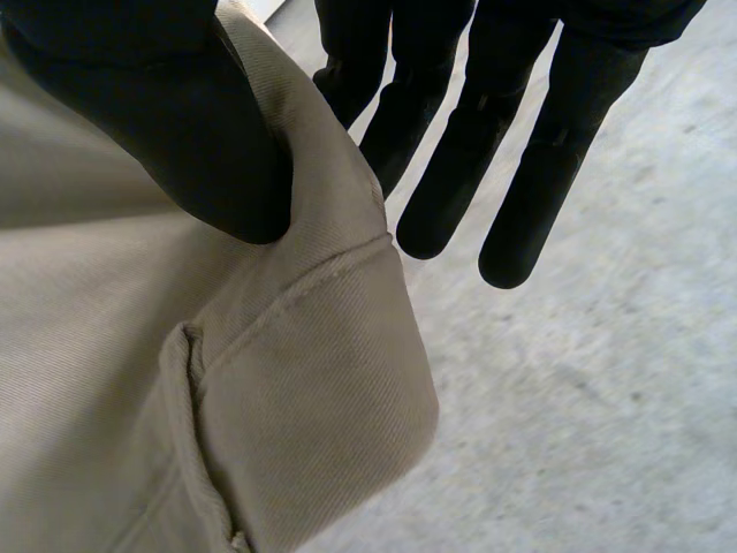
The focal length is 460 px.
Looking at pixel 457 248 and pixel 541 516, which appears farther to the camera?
pixel 457 248

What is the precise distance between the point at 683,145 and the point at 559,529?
0.49m

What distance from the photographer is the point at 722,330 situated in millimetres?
495

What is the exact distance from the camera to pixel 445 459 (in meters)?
0.59

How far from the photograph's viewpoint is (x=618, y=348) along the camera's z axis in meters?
0.54

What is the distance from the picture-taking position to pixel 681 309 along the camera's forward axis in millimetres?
520

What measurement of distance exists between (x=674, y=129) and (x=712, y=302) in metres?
0.23

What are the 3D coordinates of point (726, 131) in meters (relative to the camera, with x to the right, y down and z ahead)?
(0.442, -0.172, 0.550)

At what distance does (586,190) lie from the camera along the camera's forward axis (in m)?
0.61

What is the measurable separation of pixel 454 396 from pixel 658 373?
24.1 cm

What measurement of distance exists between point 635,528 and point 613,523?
21 millimetres

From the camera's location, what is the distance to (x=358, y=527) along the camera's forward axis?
601mm

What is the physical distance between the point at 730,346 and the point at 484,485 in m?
0.32

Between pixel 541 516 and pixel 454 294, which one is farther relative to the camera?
pixel 454 294

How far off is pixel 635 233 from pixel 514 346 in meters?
0.21

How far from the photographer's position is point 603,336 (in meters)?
0.55

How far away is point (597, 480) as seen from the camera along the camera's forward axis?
51.4 cm

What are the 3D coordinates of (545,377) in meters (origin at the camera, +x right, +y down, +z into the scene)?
(0.227, 0.131, 0.568)

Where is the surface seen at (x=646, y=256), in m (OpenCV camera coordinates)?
(0.346, -0.020, 0.553)

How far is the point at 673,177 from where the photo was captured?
22.14 inches
